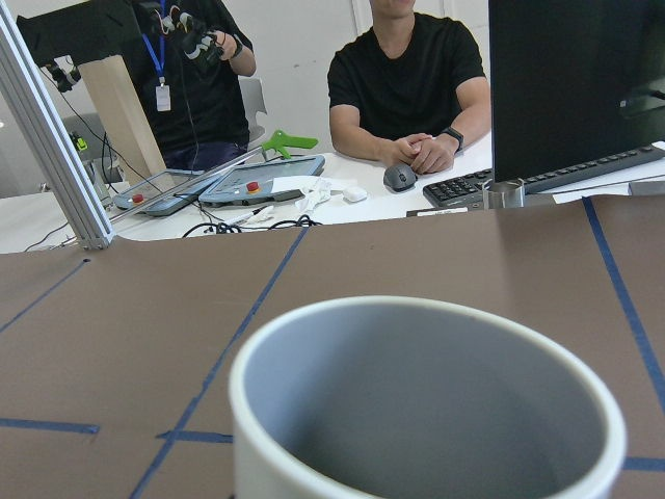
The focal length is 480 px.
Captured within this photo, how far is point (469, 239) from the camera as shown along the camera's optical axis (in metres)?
0.62

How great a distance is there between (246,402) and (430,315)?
5.1cm

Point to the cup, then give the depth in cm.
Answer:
(425,395), 12.7 cm

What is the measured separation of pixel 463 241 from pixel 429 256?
5.2 cm

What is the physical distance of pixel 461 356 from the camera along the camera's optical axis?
120 mm

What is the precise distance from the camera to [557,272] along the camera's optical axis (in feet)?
1.71

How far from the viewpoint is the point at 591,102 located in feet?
2.07

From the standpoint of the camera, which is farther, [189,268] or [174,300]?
[189,268]

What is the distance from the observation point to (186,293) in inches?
26.01

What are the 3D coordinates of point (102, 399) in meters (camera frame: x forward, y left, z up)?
(0.501, 0.242, -0.158)

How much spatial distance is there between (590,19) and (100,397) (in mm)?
710

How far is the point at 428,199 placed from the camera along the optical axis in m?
0.98

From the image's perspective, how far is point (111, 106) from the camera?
1433 millimetres

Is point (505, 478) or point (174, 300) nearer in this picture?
point (505, 478)

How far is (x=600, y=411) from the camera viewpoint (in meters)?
0.10

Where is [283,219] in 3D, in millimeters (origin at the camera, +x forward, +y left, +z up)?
(1063, 113, 62)

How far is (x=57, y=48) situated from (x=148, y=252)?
3.071 ft

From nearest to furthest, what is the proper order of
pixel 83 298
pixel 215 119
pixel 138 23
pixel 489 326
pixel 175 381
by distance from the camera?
pixel 489 326 → pixel 175 381 → pixel 83 298 → pixel 138 23 → pixel 215 119
